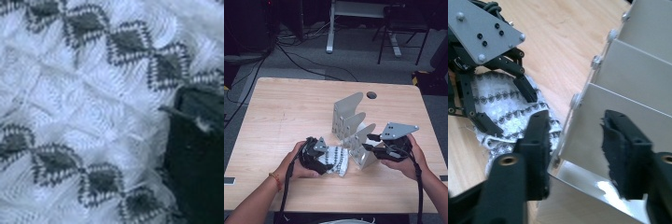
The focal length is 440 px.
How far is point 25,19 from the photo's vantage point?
3.85 inches

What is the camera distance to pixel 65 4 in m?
0.10

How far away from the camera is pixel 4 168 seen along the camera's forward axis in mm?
84

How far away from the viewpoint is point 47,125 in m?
0.09

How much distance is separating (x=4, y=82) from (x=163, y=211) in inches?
1.62

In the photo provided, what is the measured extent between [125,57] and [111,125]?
16mm

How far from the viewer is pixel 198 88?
0.322 feet

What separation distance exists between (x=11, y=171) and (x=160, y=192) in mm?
30

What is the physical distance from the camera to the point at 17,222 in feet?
0.26

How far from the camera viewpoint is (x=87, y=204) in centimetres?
8.4

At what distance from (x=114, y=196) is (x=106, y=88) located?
24mm

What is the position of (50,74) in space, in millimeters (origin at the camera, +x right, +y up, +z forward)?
(-13, 8, 95)

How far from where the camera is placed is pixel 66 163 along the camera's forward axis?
86mm

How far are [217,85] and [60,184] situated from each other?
0.04m

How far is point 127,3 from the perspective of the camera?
102mm

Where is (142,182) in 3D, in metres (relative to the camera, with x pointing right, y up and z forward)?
(0.006, -0.014, 0.089)

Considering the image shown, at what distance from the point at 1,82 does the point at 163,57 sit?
0.115ft

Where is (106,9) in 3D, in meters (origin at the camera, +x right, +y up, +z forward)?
(-0.002, 0.023, 0.101)
